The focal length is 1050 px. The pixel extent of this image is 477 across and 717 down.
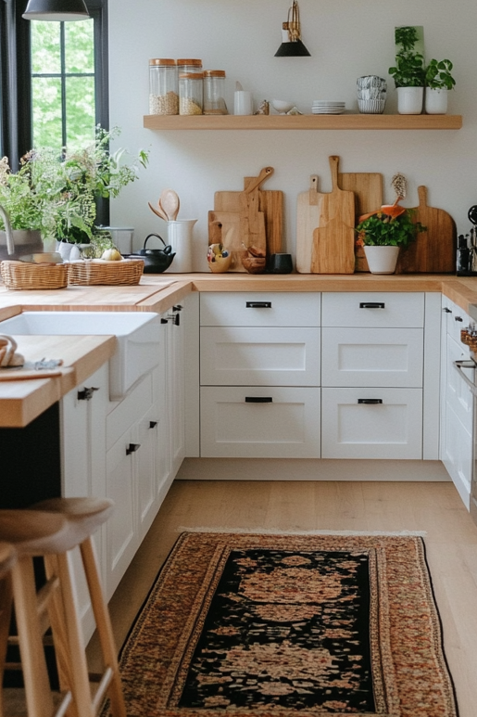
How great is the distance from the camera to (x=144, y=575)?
12.0ft

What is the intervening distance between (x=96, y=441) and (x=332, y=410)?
1.97m

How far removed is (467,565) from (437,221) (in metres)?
2.00

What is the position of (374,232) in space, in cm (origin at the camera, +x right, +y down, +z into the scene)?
(64, -59, 489)

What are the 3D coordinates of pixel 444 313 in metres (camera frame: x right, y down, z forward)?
(0.90, -0.20, 4.56)

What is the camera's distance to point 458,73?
5043 mm

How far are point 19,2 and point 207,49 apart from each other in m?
0.97

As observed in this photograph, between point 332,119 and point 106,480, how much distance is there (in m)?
2.54

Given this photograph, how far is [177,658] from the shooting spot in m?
2.99

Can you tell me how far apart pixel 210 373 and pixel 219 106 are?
1340 mm

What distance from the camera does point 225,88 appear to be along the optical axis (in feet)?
17.0

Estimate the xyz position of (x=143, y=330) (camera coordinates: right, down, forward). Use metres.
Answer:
(-0.31, -0.09, 3.39)

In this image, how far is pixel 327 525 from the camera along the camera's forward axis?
415 cm

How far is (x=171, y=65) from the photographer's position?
5040mm

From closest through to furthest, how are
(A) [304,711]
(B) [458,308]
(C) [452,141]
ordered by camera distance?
(A) [304,711], (B) [458,308], (C) [452,141]

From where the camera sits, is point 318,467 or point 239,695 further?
point 318,467

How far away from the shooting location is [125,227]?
522cm

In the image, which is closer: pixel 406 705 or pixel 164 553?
pixel 406 705

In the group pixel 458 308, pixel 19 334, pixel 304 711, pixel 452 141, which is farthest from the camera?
pixel 452 141

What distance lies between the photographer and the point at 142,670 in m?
2.92

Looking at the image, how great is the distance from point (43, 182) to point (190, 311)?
879 mm

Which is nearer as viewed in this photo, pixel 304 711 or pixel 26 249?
pixel 304 711

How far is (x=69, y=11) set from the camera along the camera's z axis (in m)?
4.05
